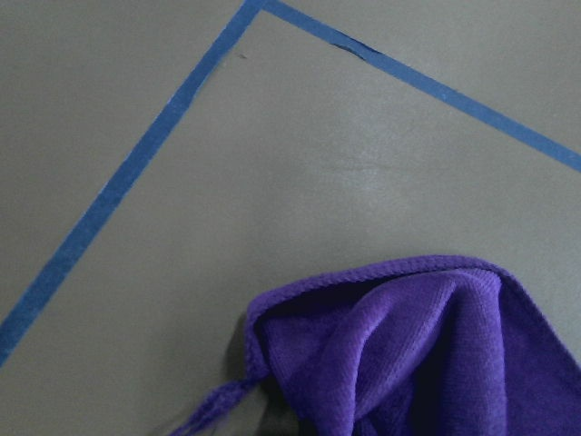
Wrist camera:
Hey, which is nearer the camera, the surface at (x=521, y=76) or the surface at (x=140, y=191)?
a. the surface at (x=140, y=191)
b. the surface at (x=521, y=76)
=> a
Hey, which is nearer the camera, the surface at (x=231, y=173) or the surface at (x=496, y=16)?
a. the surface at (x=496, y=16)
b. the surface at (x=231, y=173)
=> b
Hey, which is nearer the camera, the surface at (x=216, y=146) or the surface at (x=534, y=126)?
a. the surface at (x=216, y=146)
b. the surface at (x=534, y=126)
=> a
